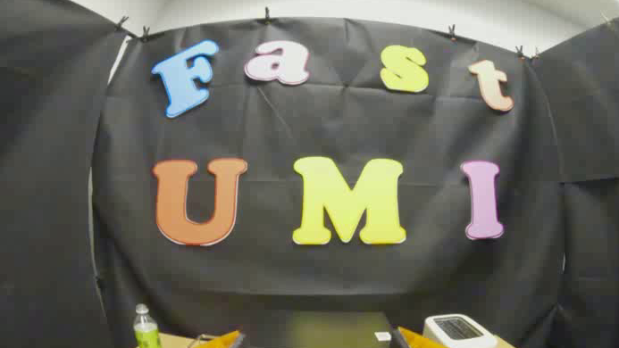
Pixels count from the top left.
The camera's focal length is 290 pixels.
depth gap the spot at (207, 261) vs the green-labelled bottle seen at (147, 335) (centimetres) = 30.8
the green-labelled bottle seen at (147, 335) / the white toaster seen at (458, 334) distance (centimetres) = 69.9
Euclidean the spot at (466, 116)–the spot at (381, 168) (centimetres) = 44.2
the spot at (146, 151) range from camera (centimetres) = 92.4
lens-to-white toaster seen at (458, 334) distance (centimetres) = 47.1
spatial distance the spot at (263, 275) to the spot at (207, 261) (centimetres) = 17.6
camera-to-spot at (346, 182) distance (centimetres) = 91.9
